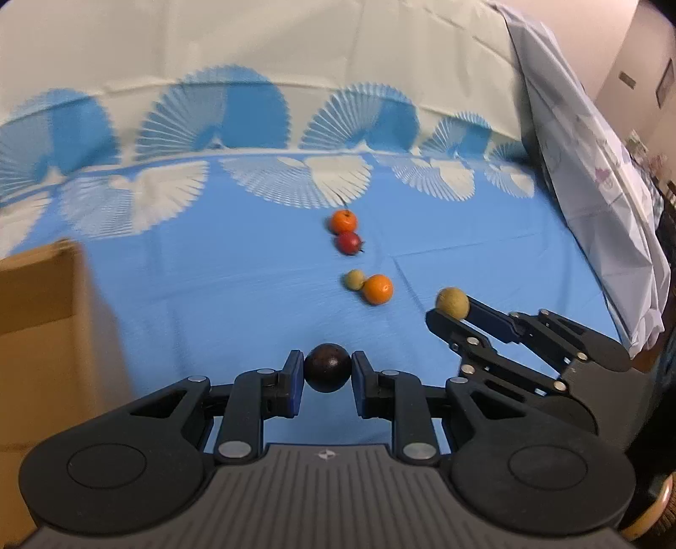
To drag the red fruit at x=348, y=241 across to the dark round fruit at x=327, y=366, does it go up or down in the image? down
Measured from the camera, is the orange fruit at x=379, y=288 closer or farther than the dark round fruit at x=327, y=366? farther
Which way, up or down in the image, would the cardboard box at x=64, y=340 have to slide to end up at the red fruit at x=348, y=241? up
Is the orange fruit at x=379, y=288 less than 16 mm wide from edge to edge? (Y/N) N
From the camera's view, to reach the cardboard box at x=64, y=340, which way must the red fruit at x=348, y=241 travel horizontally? left
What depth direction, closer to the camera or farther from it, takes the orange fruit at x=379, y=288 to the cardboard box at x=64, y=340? closer
